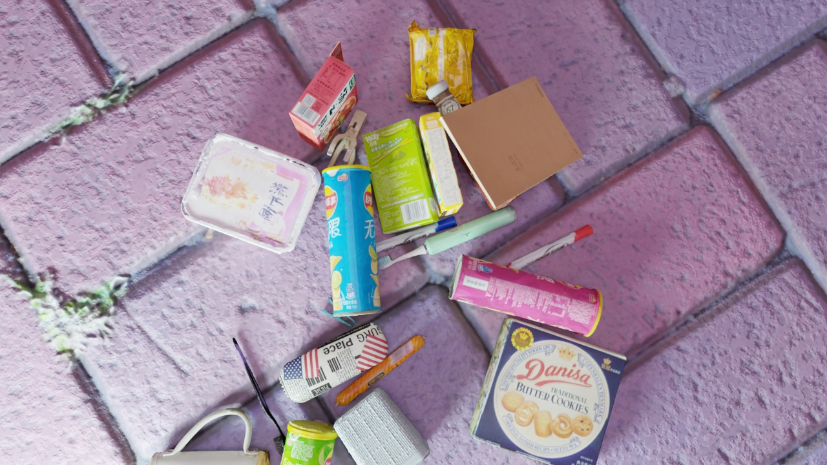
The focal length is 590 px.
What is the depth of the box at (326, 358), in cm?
86.0
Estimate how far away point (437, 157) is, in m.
0.858
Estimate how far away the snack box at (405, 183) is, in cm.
88.2
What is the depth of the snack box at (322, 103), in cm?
86.4
